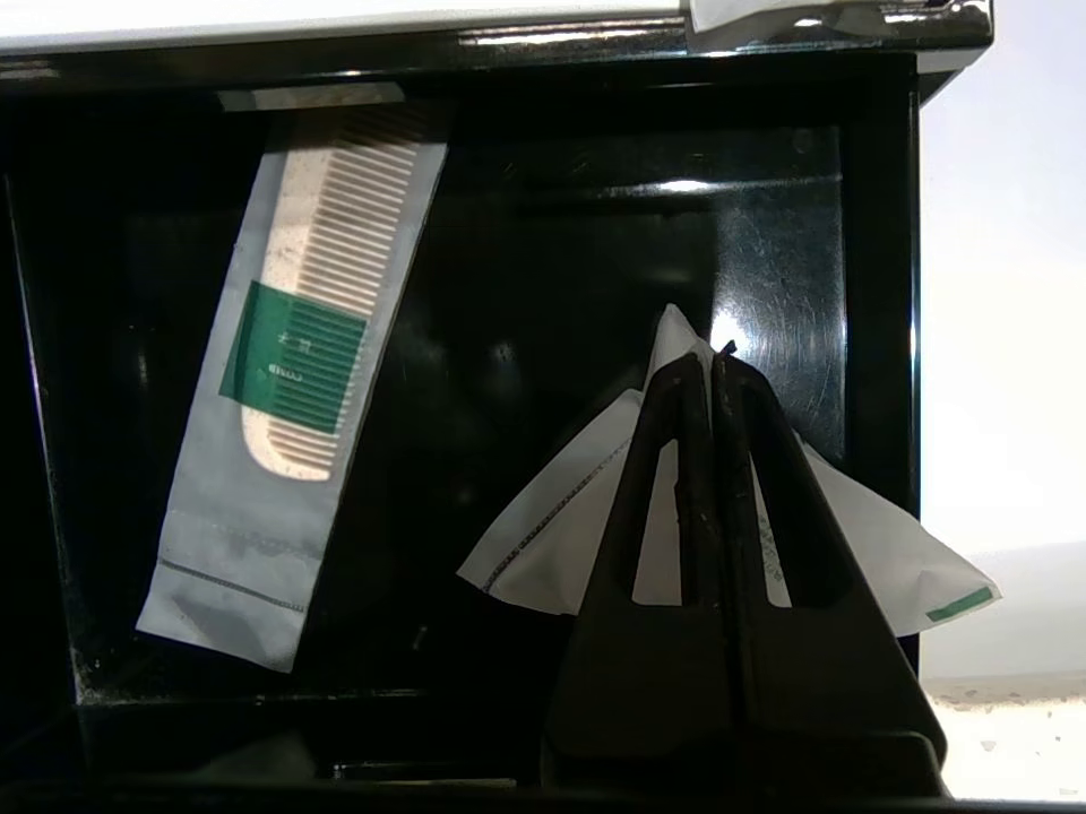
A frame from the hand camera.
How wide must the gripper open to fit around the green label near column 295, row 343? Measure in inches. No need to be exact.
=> Around 1 inch
